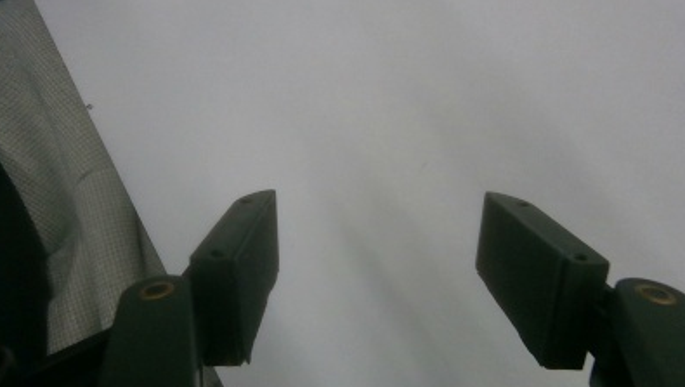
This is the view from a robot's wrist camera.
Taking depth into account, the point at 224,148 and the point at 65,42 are 10.9 cm apart.
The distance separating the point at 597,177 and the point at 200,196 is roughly 19.1 cm.
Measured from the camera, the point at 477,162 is 18.2 cm away.
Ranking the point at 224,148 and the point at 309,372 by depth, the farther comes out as the point at 224,148.
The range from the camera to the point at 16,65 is 24.7 cm.
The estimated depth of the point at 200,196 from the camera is 17.8 cm.
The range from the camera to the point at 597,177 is 18.0 cm.
